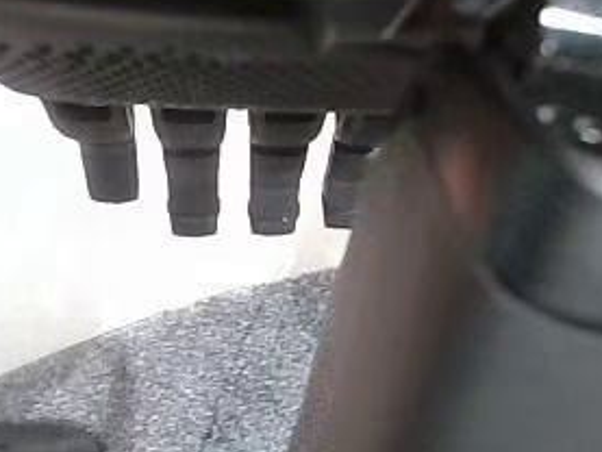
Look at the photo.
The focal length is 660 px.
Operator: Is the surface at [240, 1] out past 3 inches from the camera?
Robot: No
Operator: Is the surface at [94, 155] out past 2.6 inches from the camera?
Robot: Yes
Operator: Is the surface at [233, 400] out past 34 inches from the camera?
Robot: No
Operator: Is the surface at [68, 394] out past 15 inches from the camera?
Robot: Yes
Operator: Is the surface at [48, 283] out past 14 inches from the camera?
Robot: Yes
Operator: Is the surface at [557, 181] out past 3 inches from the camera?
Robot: No
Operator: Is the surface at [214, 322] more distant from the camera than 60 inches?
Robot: No
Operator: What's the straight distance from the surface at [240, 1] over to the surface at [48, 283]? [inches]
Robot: 24.4 inches
